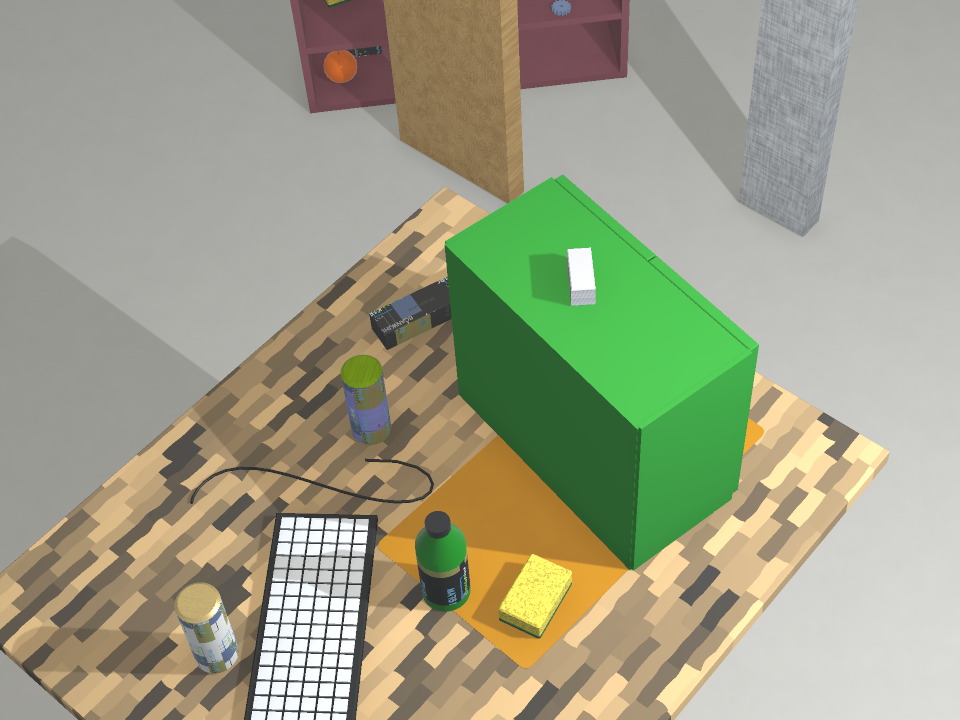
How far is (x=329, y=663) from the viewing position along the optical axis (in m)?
1.906

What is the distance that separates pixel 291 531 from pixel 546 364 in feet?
1.357

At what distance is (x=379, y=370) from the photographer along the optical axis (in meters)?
2.025

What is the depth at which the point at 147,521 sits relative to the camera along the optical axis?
2.061 metres

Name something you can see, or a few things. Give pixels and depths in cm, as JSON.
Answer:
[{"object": "sponge", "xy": [535, 596], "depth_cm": 193.3}]

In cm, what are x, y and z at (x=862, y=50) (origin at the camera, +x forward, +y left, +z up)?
(372.7, -89.0, 72.0)

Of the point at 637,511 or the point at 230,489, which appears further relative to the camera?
the point at 230,489

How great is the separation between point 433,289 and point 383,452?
25.9 cm

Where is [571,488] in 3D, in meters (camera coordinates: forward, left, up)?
(2.000, -0.114, -0.160)

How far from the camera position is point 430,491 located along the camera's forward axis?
206.4cm

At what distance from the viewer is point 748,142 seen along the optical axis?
3.302 m

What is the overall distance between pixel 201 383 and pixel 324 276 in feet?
1.178

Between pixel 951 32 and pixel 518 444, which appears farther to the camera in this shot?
pixel 951 32

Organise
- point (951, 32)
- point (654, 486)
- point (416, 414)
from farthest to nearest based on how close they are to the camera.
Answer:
point (951, 32) → point (416, 414) → point (654, 486)

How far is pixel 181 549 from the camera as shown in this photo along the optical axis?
2.033 m

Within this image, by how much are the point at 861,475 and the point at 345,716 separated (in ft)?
2.374

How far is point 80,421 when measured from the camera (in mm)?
3178

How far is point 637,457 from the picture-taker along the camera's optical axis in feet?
5.872
